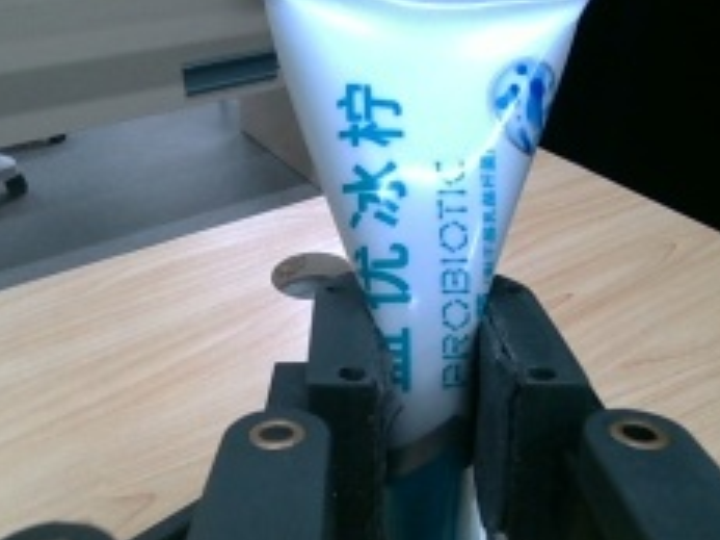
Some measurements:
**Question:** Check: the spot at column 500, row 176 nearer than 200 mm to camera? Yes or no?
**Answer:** Yes.

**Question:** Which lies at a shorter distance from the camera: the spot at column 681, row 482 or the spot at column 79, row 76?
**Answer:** spot at column 681, row 482

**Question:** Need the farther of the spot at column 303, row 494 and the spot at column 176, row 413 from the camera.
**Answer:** spot at column 176, row 413

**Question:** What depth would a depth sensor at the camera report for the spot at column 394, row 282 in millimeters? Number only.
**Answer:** 89

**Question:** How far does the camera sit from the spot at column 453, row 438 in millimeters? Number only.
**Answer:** 93

